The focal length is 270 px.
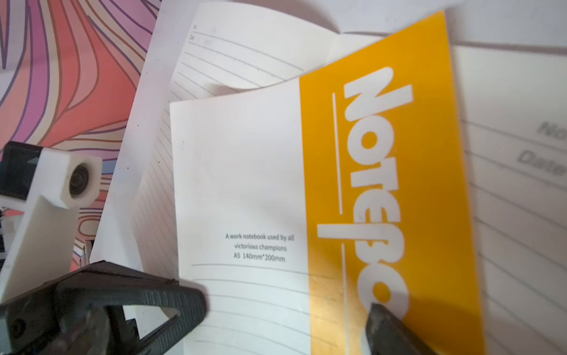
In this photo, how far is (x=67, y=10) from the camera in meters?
0.352

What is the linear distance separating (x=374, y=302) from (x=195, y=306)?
100 mm

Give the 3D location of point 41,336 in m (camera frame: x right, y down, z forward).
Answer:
(-0.129, 0.080, 0.126)

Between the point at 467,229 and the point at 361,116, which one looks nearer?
the point at 467,229

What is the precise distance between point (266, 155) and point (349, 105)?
0.053 metres

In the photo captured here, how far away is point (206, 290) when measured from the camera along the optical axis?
165 millimetres

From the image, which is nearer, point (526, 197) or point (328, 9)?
point (526, 197)

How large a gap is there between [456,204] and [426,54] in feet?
0.175

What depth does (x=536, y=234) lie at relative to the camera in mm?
88

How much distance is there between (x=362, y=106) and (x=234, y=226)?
94 millimetres

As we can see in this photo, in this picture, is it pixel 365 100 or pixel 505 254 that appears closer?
pixel 505 254

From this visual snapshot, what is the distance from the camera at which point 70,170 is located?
0.484 ft

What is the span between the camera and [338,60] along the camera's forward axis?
0.456 ft

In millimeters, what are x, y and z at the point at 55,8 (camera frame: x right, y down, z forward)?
(-340, -236, 341)

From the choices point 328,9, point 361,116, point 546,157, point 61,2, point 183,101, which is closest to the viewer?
point 546,157

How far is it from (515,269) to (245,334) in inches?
4.89

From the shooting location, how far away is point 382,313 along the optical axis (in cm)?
9.4

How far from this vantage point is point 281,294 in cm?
14.2

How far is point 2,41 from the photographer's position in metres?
0.318

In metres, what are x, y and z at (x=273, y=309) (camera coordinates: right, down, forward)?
(-0.007, 0.065, 0.144)

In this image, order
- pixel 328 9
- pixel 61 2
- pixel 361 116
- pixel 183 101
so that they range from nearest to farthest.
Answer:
pixel 361 116 → pixel 328 9 → pixel 183 101 → pixel 61 2

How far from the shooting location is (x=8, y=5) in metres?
0.309

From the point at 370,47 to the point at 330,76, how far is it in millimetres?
21
